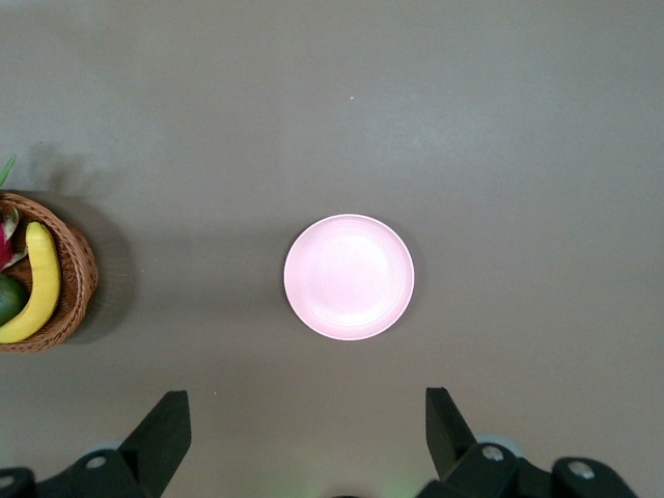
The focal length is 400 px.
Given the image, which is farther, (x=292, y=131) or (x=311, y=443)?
(x=311, y=443)

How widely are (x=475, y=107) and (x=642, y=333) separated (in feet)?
1.447

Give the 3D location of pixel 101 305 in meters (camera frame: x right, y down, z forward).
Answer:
(-0.387, 0.091, 0.661)

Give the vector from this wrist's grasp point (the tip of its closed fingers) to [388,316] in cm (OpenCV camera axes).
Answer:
(9.4, 4.2, 45.6)

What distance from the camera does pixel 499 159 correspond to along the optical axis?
0.585 metres

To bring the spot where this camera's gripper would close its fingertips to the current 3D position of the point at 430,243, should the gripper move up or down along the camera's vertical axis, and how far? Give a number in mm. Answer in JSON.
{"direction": "up", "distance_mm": 71}

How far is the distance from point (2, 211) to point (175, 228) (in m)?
0.237

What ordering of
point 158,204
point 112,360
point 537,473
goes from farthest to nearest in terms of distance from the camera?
point 112,360
point 158,204
point 537,473

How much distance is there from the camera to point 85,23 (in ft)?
1.899

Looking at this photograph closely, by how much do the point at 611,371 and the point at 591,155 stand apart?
0.347 metres

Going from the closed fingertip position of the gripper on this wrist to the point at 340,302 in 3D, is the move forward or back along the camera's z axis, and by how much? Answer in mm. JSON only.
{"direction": "forward", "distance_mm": 462}

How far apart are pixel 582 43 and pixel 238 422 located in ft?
2.586

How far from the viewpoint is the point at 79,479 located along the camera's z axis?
0.318 feet

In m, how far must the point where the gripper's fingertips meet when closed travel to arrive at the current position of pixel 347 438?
0.583

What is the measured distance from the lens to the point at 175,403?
0.465ft

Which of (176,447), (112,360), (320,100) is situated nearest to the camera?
(176,447)

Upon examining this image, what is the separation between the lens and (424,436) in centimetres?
67.6

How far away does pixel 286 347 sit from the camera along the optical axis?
0.658 metres

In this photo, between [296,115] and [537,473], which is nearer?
[537,473]

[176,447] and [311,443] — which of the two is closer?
[176,447]

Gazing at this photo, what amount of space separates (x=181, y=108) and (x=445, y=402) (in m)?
0.593

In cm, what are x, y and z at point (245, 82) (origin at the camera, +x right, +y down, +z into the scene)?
(-13.0, -24.5, 58.3)

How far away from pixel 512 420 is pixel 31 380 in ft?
2.712

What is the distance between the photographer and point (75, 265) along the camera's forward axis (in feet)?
1.875

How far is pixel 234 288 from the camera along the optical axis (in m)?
0.644

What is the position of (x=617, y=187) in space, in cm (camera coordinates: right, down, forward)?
(41.6, -9.3, 58.4)

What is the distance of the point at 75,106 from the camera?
23.67 inches
